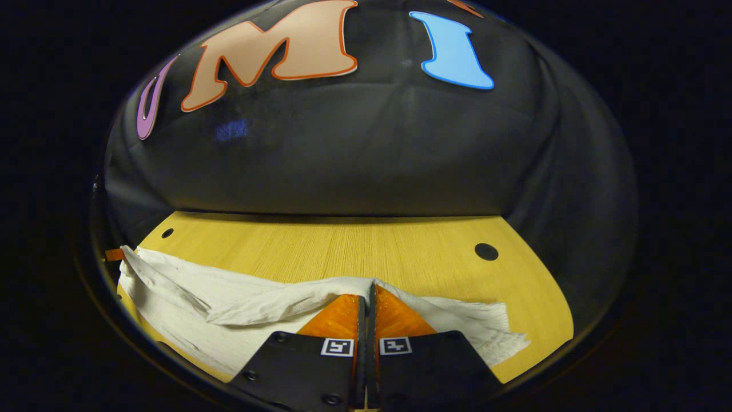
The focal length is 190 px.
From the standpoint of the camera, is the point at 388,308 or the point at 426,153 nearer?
the point at 388,308

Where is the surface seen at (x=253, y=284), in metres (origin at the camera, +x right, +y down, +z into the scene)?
(-0.180, 0.134, 0.232)

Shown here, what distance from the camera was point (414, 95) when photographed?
9.93 inches

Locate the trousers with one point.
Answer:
(229, 312)

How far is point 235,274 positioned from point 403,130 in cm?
41.5

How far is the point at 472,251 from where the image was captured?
319 millimetres

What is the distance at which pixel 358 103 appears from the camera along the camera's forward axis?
0.261 metres

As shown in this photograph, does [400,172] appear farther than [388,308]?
Yes

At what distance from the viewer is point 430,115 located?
0.272 m

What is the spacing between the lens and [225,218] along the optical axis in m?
0.424

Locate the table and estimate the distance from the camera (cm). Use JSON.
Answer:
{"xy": [366, 252], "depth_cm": 33.5}

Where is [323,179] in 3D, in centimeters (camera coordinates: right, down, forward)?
(-8.1, -6.7, 34.0)

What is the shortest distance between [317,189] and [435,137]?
0.825 ft

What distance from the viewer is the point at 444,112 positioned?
0.877 feet

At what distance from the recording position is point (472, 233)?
1.207 ft

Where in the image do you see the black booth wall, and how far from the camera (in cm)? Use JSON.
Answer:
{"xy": [354, 166], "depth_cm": 32.5}

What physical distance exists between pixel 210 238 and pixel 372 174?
0.444 m

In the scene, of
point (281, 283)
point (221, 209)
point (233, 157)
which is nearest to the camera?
point (281, 283)

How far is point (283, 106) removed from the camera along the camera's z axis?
0.247 meters

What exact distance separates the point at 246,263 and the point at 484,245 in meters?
0.488
